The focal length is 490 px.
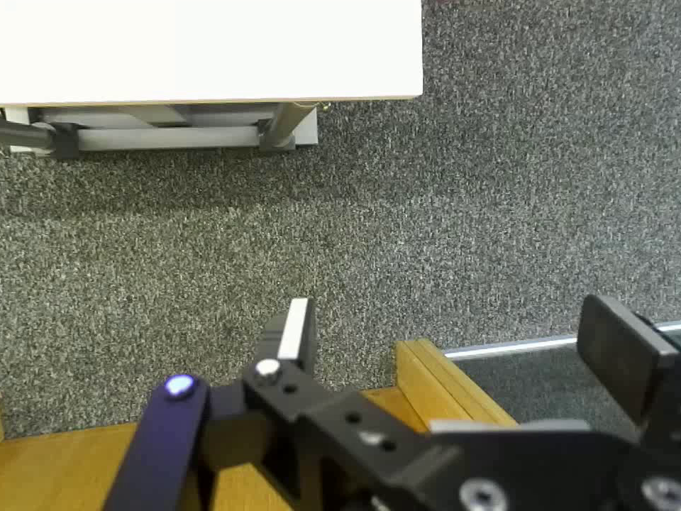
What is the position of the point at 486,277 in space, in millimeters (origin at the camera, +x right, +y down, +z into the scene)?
(373, 55, 1227)

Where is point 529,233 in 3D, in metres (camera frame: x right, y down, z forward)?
(0.483, -0.057, 1.229)

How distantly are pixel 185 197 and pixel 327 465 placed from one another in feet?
3.457

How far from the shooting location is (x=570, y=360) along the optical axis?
4.212ft

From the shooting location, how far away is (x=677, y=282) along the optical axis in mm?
1332

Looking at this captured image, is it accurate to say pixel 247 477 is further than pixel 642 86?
No

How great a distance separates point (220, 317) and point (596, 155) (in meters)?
1.019

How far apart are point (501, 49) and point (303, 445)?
1.237 meters

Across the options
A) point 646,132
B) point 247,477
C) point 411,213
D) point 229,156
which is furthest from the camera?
point 646,132

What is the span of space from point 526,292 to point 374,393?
1.552ft

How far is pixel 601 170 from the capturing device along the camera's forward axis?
4.062ft

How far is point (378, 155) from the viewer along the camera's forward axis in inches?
44.62

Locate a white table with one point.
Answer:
(159, 49)

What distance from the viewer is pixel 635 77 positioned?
121.5cm

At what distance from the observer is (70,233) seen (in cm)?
104.9

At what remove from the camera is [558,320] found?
1.284 m

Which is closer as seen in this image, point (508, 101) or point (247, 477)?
point (247, 477)

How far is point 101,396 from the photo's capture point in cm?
110.9
